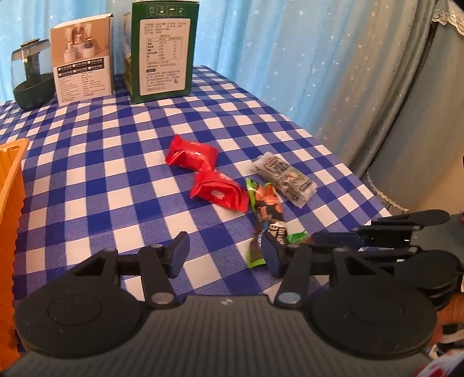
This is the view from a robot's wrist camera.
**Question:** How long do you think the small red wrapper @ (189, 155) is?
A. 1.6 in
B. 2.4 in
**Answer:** B

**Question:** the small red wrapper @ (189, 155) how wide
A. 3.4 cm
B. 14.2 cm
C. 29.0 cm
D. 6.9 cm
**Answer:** A

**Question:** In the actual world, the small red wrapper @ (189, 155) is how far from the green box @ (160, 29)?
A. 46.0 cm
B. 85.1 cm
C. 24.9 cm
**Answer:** C

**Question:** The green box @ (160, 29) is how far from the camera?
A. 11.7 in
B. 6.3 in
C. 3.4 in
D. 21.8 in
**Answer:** A

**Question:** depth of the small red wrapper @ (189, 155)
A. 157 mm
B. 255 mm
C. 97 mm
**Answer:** B

